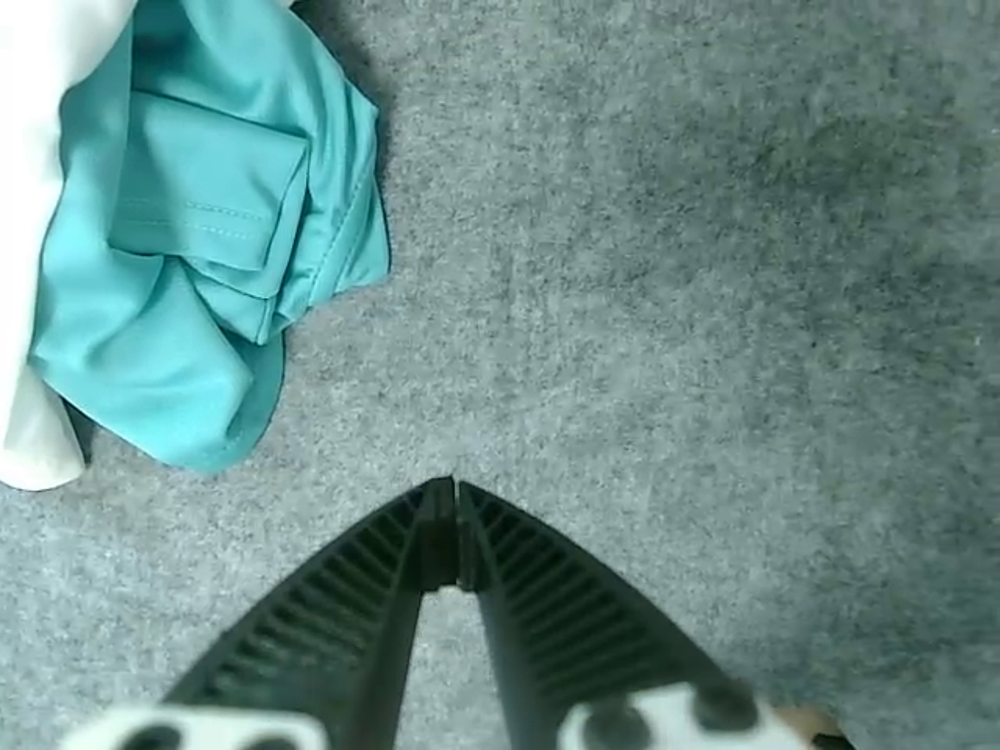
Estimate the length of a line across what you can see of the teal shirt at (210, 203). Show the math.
True span ≈ 14.0 cm
Edge pixels: (64, 396), (327, 52)
Apparent span = √((327 - 64)² + (396 - 52)²) = 433 px
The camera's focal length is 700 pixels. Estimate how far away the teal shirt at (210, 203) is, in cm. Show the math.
Distance from the camera = focal length · true span / apparent span = 700 · 14.0 / 433 = 22.6 cm
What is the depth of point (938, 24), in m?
0.215
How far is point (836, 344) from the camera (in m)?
0.233
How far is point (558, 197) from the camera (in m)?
0.235
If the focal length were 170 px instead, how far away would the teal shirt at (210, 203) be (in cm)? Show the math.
Distance from the camera = focal length · true span / apparent span = 170 · 14.0 / 433 = 5.5 cm
